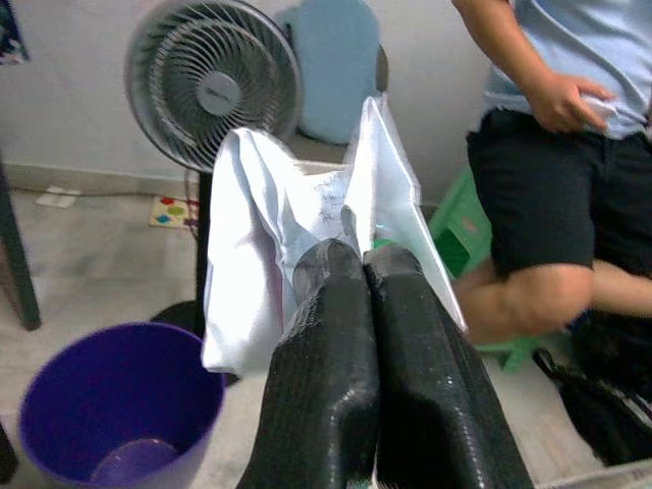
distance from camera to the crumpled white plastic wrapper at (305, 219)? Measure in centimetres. 12.9 centimetres
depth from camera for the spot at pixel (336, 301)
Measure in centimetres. 6.7 centimetres
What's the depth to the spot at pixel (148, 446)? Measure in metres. 0.819 metres
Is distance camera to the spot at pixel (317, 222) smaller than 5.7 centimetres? no
